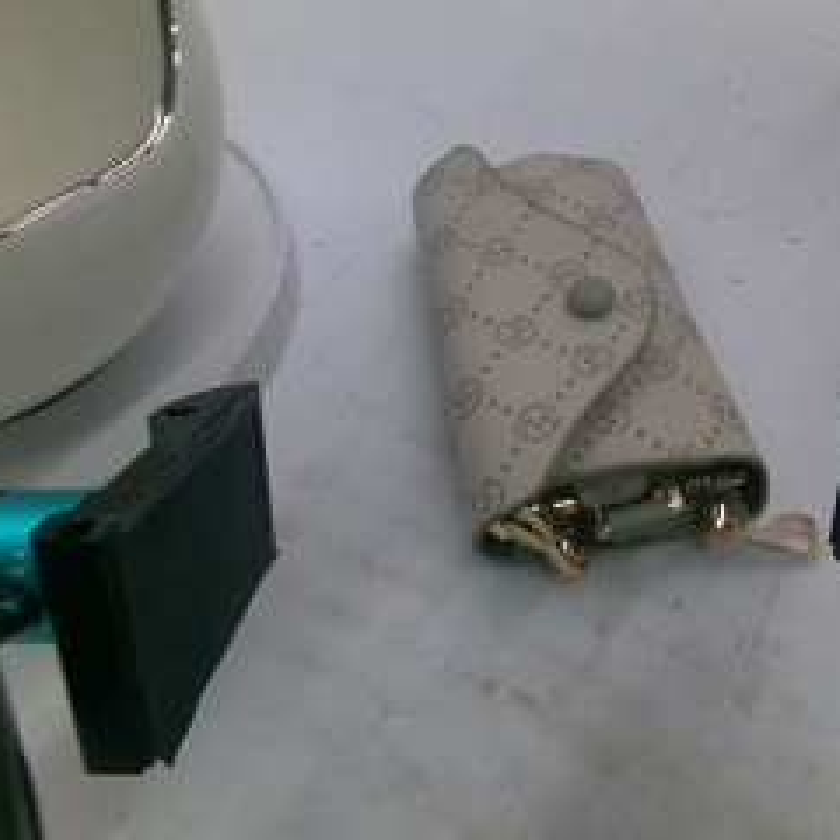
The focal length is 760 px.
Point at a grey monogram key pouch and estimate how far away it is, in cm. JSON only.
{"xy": [607, 456], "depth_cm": 14.5}
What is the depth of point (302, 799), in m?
0.132
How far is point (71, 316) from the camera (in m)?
0.131
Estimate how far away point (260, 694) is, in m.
0.143
